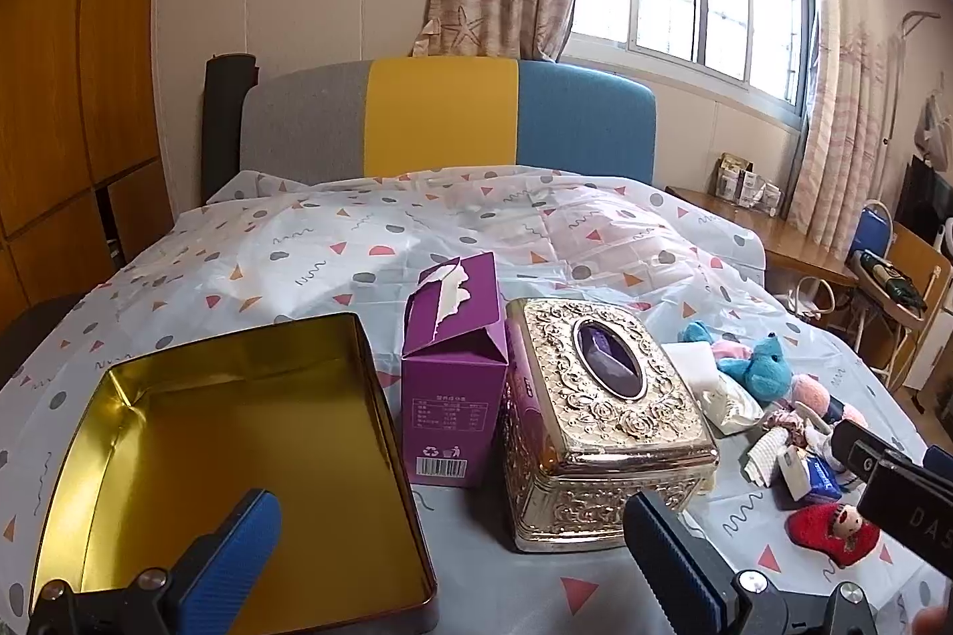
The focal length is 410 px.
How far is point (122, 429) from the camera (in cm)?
30.9
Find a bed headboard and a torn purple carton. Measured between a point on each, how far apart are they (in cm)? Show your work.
Bed headboard: at (385, 118), depth: about 87.5 cm
Torn purple carton: at (456, 335), depth: about 21.1 cm
Difference across the image: about 62.8 cm
Depth difference = 87.5 - 21.1 = 66.4 cm
Straight-line distance = sqrt(difference across the image^2 + depth difference^2) = sqrt(62.8^2 + 66.4^2) = 91.4 cm
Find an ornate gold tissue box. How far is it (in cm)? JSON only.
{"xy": [601, 420], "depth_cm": 21.2}
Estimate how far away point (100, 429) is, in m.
0.28
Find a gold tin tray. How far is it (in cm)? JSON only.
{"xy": [281, 408], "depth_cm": 34.5}
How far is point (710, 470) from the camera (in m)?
0.20
